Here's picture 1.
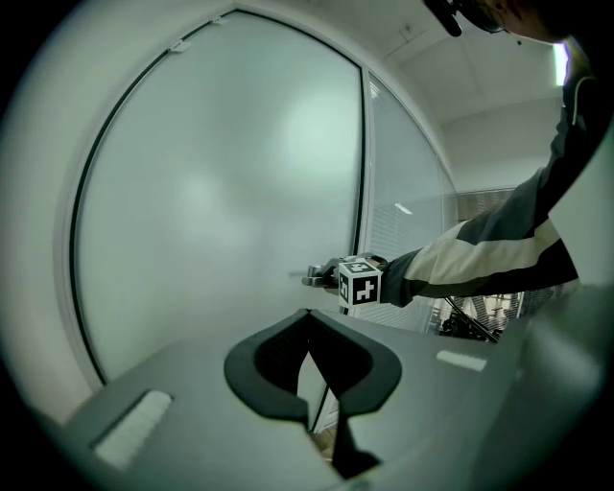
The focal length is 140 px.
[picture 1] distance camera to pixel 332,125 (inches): 19
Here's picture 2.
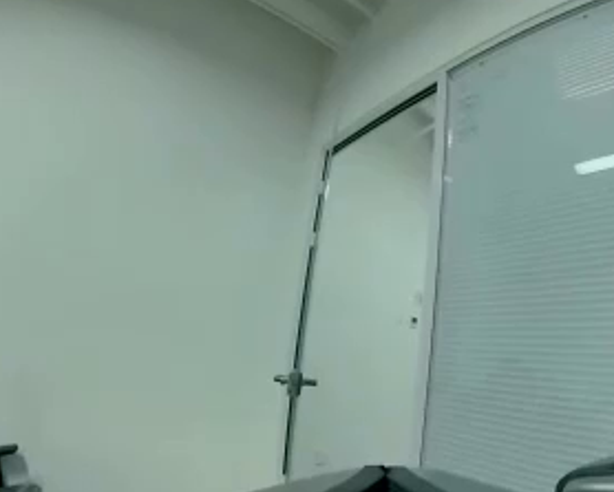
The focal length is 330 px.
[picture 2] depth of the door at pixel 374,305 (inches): 53
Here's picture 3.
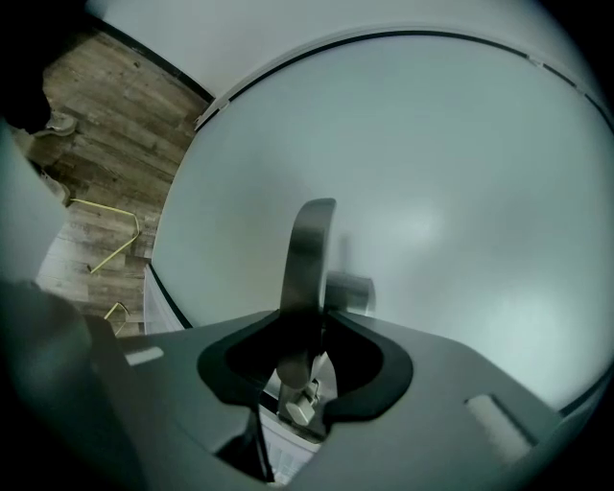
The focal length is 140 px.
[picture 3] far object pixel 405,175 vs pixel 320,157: pixel 320,157
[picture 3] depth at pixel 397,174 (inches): 5
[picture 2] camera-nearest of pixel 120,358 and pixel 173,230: pixel 120,358
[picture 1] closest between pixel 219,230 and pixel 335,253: pixel 219,230
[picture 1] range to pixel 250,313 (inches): 14
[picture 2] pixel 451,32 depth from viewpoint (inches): 52
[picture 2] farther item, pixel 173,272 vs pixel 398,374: pixel 173,272
